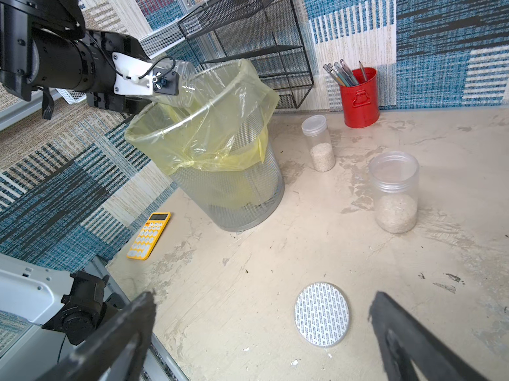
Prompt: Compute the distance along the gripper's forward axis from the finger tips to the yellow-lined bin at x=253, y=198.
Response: 13.8 inches

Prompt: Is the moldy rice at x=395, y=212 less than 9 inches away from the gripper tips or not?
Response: no

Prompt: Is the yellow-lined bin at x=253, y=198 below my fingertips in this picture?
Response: no

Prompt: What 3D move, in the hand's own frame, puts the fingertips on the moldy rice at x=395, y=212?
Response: right: 8.0 inches, down: 4.2 inches, forward: 9.1 inches

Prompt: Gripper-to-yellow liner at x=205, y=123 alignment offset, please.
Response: left: 3.7 inches, up: 0.4 inches

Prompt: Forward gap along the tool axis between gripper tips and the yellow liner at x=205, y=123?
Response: 10.9 inches

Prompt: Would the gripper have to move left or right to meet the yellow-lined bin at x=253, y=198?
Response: left

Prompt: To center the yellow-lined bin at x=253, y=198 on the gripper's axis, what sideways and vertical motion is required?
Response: left: 1.1 inches, down: 6.1 inches

